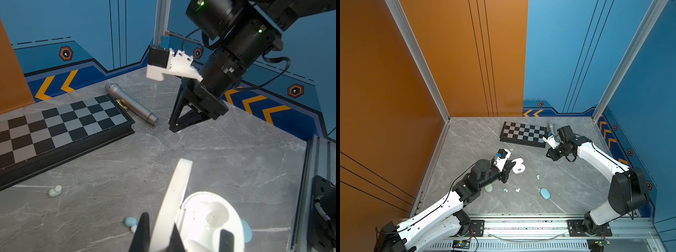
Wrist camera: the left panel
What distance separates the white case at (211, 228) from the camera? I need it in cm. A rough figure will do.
roughly 10 cm
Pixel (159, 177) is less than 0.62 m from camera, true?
yes
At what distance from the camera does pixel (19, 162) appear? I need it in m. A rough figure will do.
roughly 0.30 m
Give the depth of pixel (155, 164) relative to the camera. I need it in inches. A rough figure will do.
roughly 16 in
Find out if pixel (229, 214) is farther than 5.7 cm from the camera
yes
